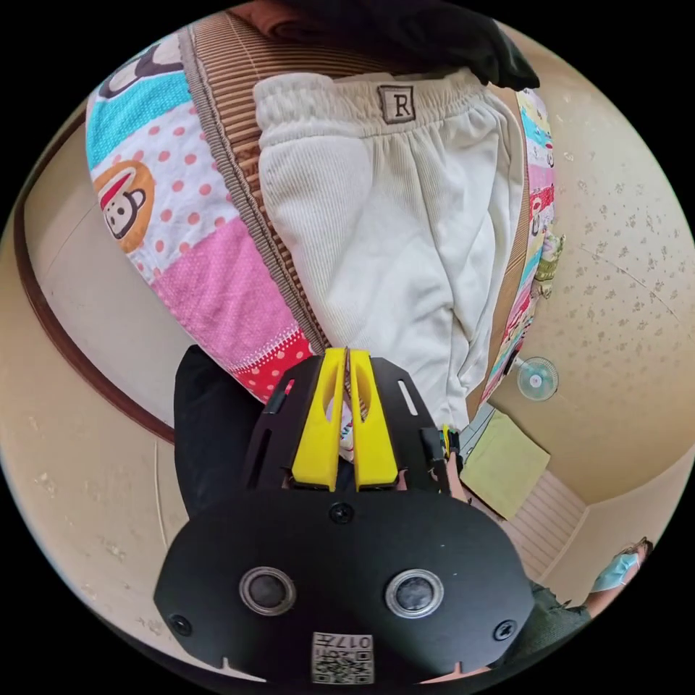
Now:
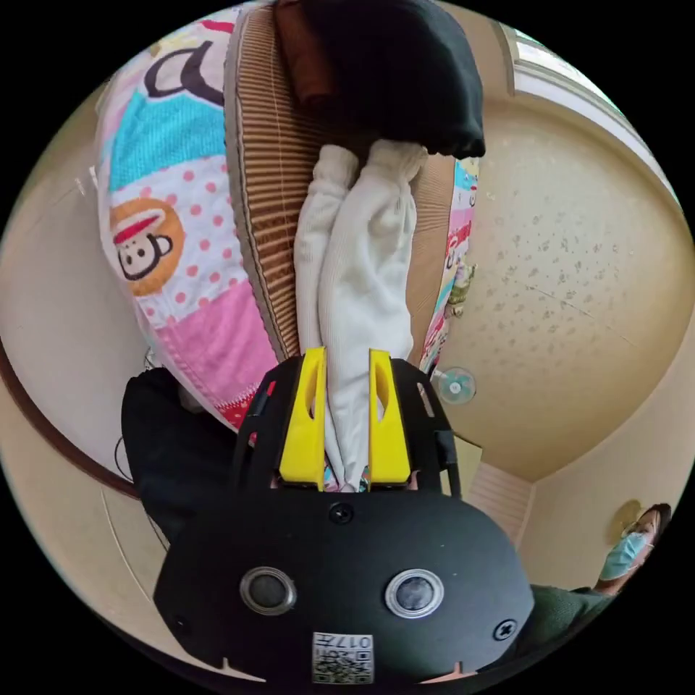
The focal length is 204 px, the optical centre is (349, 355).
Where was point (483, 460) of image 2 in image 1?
[548, 469]
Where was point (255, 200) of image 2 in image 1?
[234, 129]
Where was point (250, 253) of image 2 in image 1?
[238, 185]
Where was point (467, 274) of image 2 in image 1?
[555, 246]
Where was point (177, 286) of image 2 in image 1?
[155, 234]
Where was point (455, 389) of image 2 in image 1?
[536, 383]
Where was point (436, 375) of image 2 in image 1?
[517, 364]
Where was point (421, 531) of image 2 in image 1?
on the gripper
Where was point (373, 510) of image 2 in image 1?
on the gripper
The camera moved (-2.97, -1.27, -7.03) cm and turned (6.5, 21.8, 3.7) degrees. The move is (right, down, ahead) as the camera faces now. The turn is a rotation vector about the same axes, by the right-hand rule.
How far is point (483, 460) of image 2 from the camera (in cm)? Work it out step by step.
Same point in image 1: (548, 469)
Lens distortion: too large to triangulate
Depth ~ 219.1 cm
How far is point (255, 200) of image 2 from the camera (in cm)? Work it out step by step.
Same point in image 1: (234, 129)
Lens distortion: too large to triangulate
Depth ~ 11.7 cm
